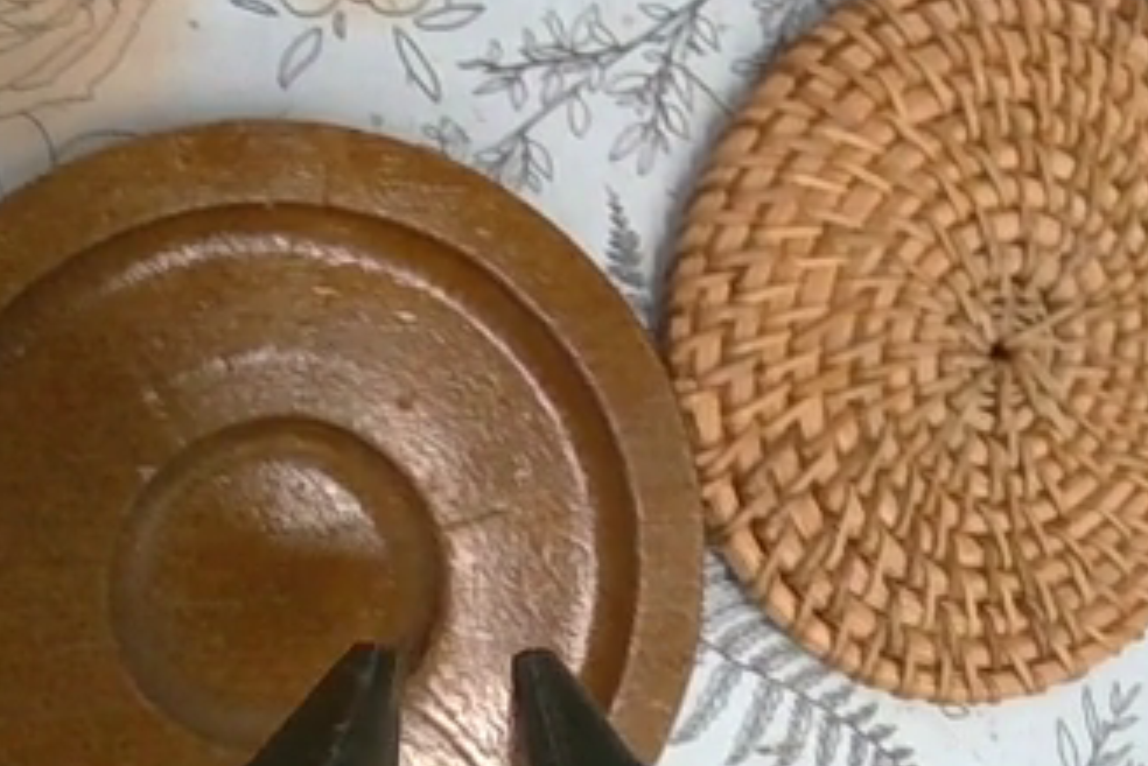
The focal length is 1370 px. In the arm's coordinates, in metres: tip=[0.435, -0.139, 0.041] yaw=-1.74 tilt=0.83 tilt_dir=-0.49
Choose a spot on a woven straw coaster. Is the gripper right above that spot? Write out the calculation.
Woven straw coaster: pixel (981, 292)
Where the gripper would land: (396, 637)
Error right in the image ≈ 0.086 m
Error up in the image ≈ 0.043 m
Image right, in the arm's axes = (cos(yaw), sin(yaw)) = (cos(-1.74), sin(-1.74)) = (-0.168, -0.986)
Image up, in the arm's axes = (-sin(yaw), cos(yaw)) = (0.986, -0.168)
Move = error right × image right + error up × image up = 0.086 × (-0.168, -0.986) + 0.043 × (0.986, -0.168) = (0.028, -0.092) m
Goal = tip + move = (0.435, -0.139) + (0.028, -0.092) = (0.463, -0.231) m
Length of the move = √(0.028² + (-0.092)²) = 0.096 m
Lined up (within 0.02 m)? 0.096 ≥ 0.02, so no
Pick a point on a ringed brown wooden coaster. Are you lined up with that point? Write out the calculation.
Ringed brown wooden coaster: pixel (257, 396)
Where the gripper would land: (396, 637)
Error right in the image ≈ -0.017 m
Error up in the image ≈ 0.030 m
Image right, in the arm's axes = (cos(yaw), sin(yaw)) = (cos(-1.74), sin(-1.74)) = (-0.168, -0.986)
Image up, in the arm's axes = (-sin(yaw), cos(yaw)) = (0.986, -0.168)
Move = error right × image right + error up × image up = -0.017 × (-0.168, -0.986) + 0.030 × (0.986, -0.168) = (0.032, 0.012) m
Goal = tip + move = (0.435, -0.139) + (0.032, 0.012) = (0.467, -0.127) m
Length of the move = √(0.032² + 0.012²) = 0.034 m
Lined up (within 0.02 m)? 0.034 ≥ 0.02, so no
